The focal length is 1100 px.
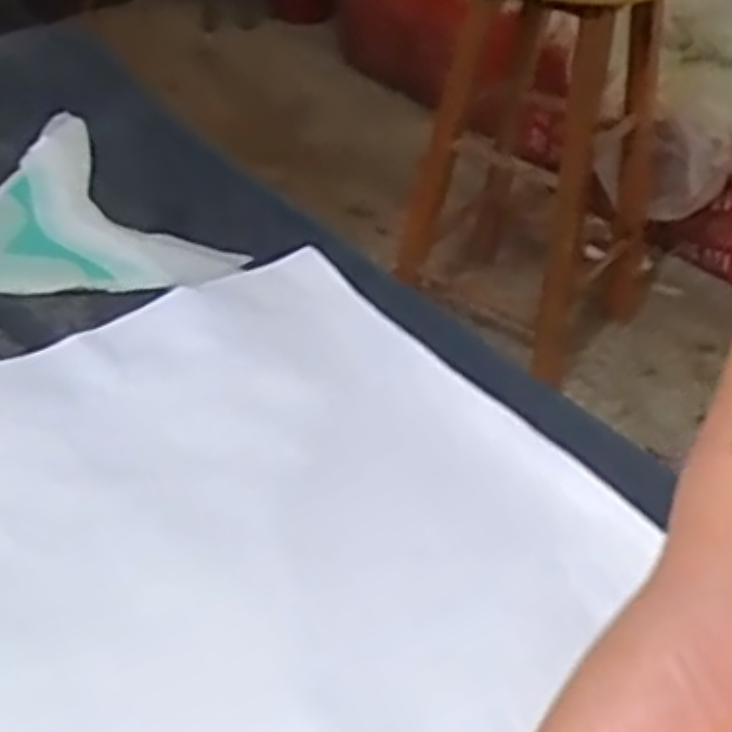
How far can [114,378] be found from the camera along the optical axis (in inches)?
17.79

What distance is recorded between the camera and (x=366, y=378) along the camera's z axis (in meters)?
0.466

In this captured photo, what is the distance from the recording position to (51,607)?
14.83 inches

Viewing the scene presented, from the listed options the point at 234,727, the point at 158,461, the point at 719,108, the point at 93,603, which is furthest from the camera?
the point at 719,108

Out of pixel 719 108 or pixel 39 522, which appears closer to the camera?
pixel 39 522

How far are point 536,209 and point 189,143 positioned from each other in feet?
4.422

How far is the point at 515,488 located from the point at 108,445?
160 mm

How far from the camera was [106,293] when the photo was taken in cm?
54.9

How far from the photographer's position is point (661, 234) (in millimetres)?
1937

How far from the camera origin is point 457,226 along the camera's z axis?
1773 mm

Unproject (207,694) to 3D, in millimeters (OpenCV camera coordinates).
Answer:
(-53, 109, 353)

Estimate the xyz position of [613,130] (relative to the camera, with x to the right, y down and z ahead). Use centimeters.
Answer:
(35.4, -33.7, 163.0)

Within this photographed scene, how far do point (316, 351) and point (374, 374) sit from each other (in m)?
0.029

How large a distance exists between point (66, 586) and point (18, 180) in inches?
12.05

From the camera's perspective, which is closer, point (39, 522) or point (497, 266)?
point (39, 522)

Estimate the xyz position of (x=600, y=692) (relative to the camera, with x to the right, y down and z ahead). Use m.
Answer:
(0.053, 0.074, 0.246)

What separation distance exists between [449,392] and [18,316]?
0.727ft

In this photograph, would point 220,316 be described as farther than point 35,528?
Yes

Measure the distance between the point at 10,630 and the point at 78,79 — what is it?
42.7 cm

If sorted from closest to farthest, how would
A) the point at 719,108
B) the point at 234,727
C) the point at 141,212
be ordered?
the point at 234,727 < the point at 141,212 < the point at 719,108

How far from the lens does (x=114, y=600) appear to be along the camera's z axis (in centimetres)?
38.2

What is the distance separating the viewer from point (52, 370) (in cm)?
44.9

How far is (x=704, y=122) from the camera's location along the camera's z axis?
1720mm
